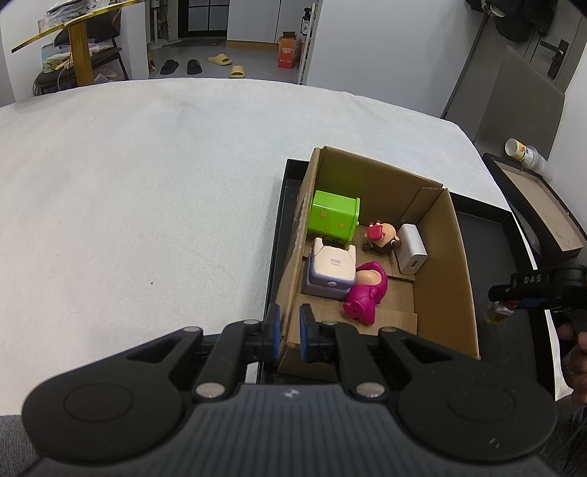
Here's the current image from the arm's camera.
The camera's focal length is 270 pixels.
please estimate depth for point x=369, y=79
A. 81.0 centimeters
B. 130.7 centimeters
B
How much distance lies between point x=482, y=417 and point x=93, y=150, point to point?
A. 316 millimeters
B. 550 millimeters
B
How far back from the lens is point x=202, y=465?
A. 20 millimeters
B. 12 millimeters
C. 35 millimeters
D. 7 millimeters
C
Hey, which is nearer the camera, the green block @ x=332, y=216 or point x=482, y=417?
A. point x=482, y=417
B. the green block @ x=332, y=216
A
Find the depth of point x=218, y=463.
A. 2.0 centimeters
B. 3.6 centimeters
B
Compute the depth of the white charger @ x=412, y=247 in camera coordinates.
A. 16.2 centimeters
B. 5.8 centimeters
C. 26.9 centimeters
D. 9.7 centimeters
C
